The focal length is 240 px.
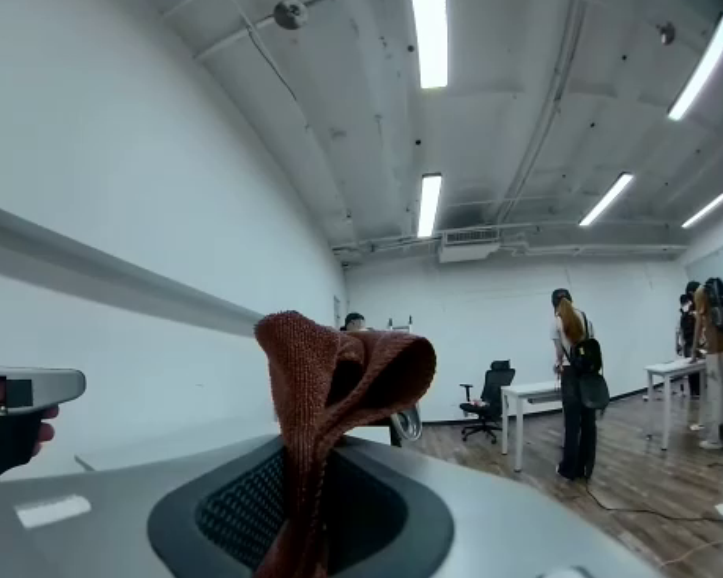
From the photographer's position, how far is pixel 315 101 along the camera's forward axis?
1.838 m

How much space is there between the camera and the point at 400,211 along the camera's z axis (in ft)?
11.408

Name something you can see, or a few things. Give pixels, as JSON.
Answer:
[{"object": "cloth", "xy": [323, 381]}]

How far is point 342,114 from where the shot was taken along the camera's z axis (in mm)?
2005

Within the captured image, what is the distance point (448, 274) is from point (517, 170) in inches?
75.24

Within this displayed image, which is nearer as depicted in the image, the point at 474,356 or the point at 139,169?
the point at 139,169

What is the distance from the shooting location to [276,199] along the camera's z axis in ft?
7.022

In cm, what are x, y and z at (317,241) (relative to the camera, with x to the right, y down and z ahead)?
(-58.4, -65.0, 319.4)

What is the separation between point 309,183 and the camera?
8.768ft

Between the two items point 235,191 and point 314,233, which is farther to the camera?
point 314,233

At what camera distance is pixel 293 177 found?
100.04 inches

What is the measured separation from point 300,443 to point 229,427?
132.3cm

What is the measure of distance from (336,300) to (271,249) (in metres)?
1.871

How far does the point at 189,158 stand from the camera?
1.059 metres

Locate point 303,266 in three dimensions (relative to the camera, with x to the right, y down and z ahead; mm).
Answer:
(-620, -246, 2519)

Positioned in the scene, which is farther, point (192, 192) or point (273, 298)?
point (273, 298)

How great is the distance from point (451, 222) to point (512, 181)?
1108mm

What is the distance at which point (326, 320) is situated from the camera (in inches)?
117.74
